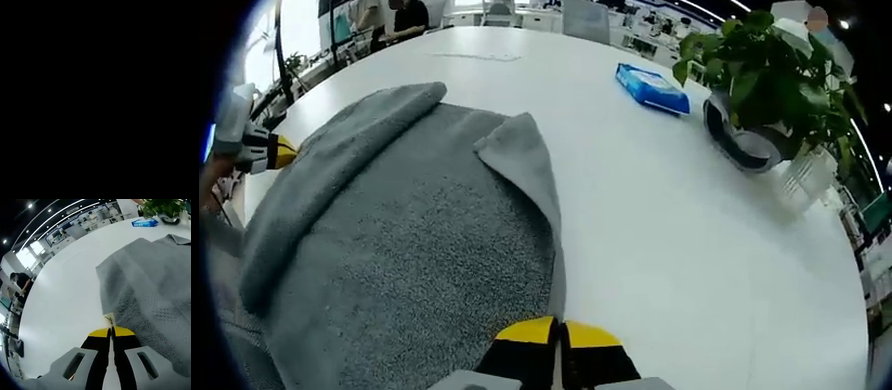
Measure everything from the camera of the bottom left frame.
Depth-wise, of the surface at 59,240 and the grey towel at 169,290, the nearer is the grey towel at 169,290.
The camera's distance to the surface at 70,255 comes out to 19.2 inches.
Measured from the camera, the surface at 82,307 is 7.0 inches away.
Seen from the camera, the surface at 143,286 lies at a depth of 5.3 inches.
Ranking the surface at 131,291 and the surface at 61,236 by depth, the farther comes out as the surface at 61,236.
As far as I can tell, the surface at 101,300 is 6.5 inches from the camera.
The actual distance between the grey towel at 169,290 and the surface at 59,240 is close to 247.0 inches.
